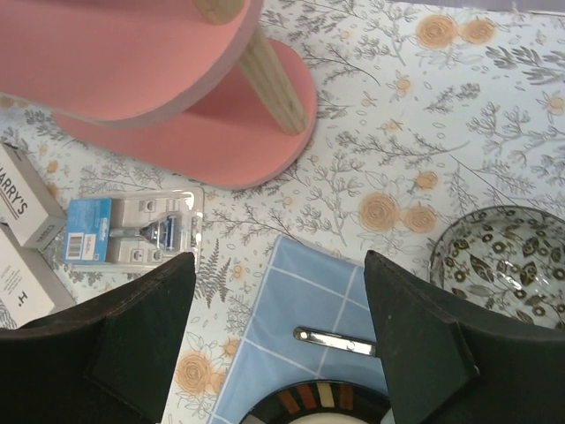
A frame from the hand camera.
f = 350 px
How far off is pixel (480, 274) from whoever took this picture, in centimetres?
Looks like 30.4 cm.
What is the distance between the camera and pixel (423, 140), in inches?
13.7 in or so.
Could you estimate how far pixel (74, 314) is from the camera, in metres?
I'd say 0.083 m.
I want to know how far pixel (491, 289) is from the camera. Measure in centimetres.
About 30.0 cm from the camera.
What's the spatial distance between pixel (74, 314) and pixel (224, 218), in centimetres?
It's about 31.9 cm.
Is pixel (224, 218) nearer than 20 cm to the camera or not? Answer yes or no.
no
